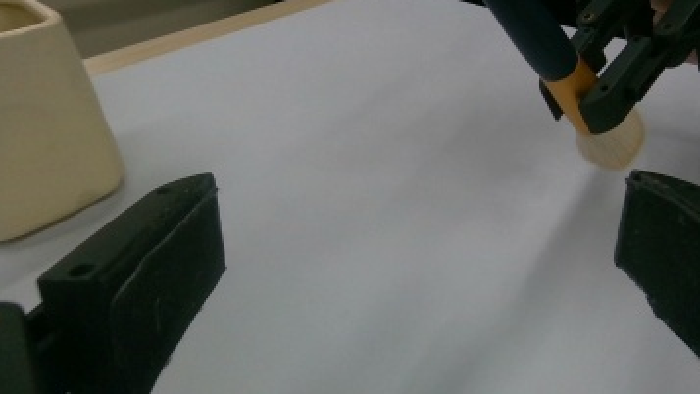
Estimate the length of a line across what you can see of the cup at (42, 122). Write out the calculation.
Physical size ≈ 12.1 cm
Endpoints: (42, 4), (42, 228)
Apparent size = 228 - 4 = 224 px
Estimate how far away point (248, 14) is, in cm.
59.8
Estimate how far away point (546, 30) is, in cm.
15.1
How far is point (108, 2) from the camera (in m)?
1.346
